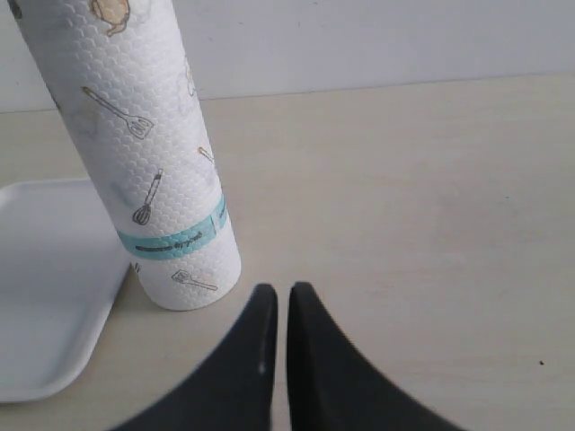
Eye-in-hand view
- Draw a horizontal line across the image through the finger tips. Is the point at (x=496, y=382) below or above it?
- In the image, the point at (x=496, y=382) is below the finger tips.
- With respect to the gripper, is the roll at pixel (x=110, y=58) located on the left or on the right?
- In the photo, the roll is found to the left of the gripper.
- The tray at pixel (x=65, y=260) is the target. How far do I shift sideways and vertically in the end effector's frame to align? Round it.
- The in-plane displacement from the gripper axis to the tray at pixel (x=65, y=260) amounts to 8 inches to the left and 5 inches down.
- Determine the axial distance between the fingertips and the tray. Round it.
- In the gripper's forward direction, the gap from the tips to the tray measures 10 inches.
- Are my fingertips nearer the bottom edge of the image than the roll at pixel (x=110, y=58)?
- Yes.
